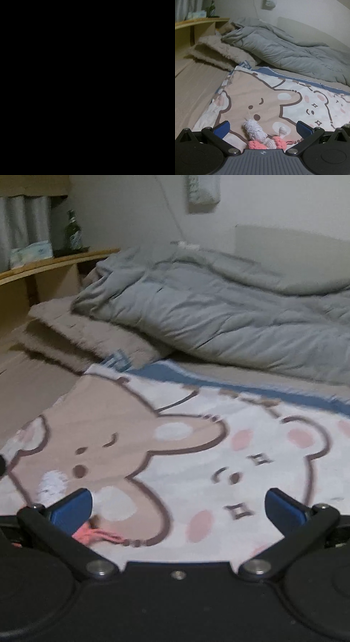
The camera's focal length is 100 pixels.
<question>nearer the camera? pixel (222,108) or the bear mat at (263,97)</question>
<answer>pixel (222,108)</answer>
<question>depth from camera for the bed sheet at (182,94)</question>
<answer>approx. 34.3 cm</answer>
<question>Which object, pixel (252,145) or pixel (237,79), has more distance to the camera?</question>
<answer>pixel (237,79)</answer>
